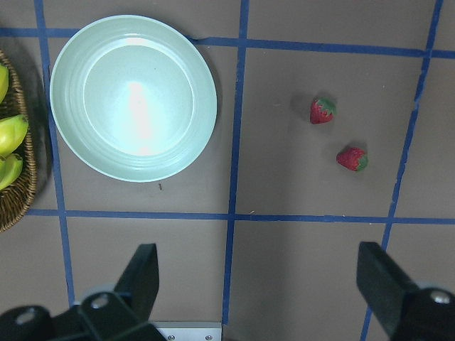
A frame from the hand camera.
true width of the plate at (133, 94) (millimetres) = 194
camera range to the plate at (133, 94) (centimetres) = 41.2
